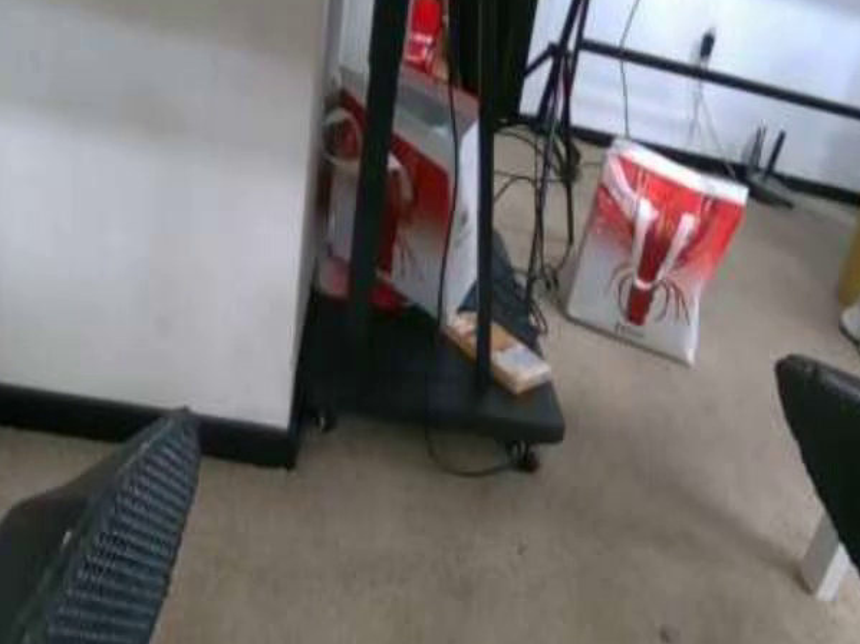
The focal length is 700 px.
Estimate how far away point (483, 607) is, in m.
0.87
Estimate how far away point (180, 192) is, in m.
0.84
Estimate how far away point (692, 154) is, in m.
3.00
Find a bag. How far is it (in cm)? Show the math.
Pixel: (662, 220)
Edges: (585, 227), (712, 271)
Apparent size = √((712 − 585)² + (271 − 227)²) = 134 px
Physical size ≈ 26.4 cm
Distance from the camera = focal length × physical size / apparent size = 700 × 26.4 / 134 = 137.9 cm
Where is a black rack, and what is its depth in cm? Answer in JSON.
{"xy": [375, 363], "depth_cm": 108.8}
